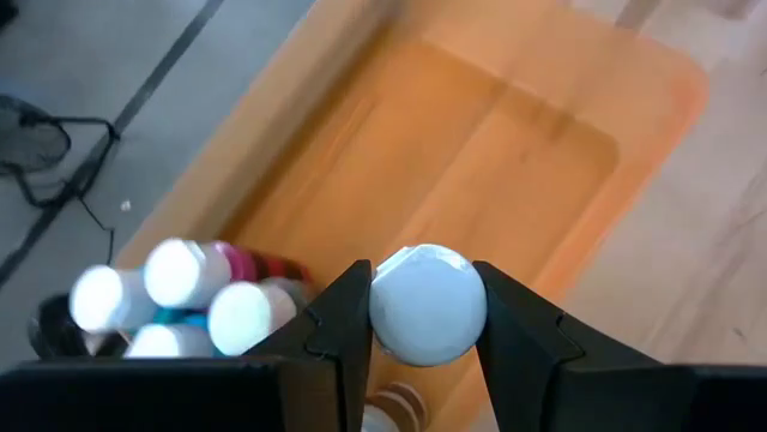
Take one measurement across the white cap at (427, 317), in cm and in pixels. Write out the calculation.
Actual size ~ 2.7 cm
Edges: (427, 245), (427, 365)
Size in pixels = 365 - 245 = 120 px
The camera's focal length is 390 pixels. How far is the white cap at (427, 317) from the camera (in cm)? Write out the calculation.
Distance from the camera = focal length * actual size / size in pixels = 390 * 2.7 / 120 = 8.8 cm
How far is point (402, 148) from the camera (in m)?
0.249
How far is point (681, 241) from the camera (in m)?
0.198
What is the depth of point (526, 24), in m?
0.246
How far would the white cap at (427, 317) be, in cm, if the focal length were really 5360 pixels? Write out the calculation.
Distance from the camera = focal length * actual size / size in pixels = 5360 * 2.7 / 120 = 120.6 cm
